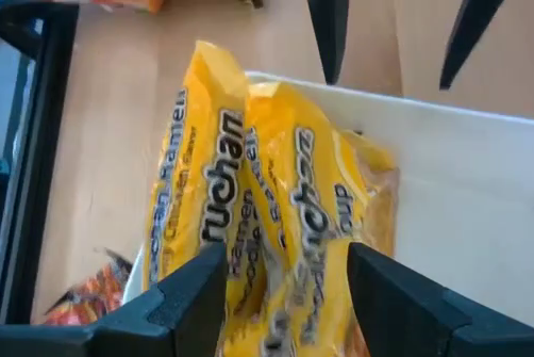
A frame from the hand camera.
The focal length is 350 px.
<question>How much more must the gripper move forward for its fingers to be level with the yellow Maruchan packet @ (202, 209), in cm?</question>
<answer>1.4 cm</answer>
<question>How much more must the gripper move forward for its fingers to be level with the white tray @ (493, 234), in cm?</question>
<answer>7.2 cm</answer>
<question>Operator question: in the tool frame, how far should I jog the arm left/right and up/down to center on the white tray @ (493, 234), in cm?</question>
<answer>12.1 cm to the right and 2.9 cm down</answer>
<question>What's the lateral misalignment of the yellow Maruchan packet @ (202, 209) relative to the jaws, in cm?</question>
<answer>2.8 cm to the left</answer>
